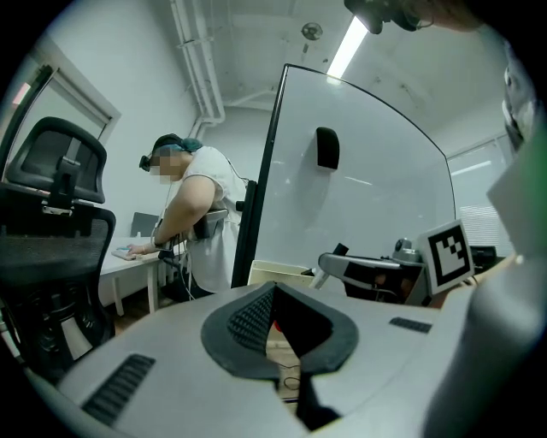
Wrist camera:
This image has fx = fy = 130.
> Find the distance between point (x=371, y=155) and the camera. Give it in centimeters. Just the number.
31.2
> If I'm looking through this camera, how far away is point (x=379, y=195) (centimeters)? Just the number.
30.2
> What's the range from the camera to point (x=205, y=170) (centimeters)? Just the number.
34.9
